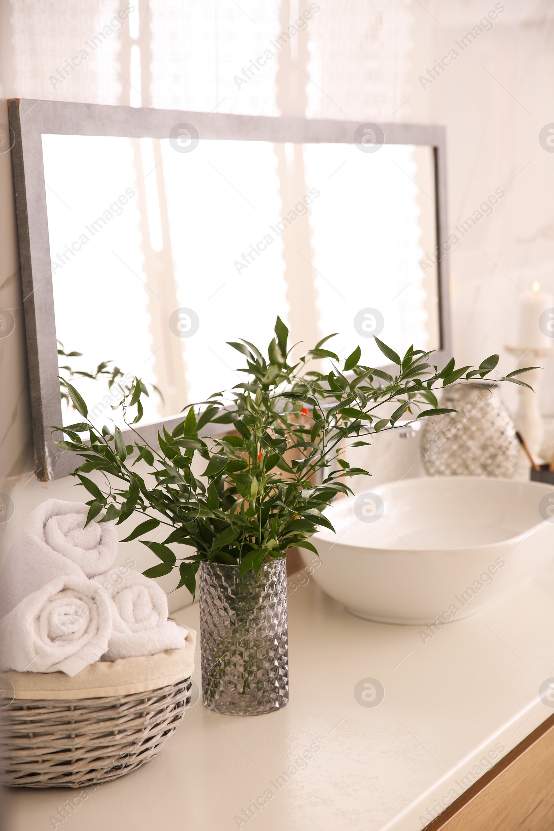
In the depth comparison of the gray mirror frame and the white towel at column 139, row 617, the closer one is the white towel.
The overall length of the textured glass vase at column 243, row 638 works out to 0.21m.
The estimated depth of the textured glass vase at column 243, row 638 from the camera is 1.69m.
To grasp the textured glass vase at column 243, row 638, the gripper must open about 0.12m.
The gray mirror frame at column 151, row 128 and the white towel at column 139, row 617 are 0.79m apart.
